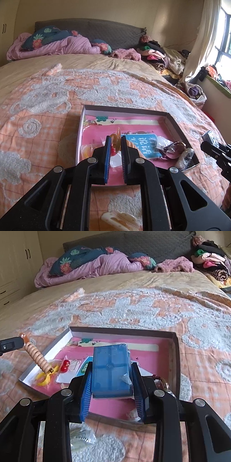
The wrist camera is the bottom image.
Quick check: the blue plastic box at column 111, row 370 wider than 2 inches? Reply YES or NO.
NO

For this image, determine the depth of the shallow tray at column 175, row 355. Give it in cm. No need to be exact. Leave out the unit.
27

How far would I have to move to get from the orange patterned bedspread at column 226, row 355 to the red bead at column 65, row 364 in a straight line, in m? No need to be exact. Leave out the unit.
0.38

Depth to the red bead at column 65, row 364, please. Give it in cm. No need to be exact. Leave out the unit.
29

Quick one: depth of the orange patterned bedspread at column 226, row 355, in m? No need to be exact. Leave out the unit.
0.25

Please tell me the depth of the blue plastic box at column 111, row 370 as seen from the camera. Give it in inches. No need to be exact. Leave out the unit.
4

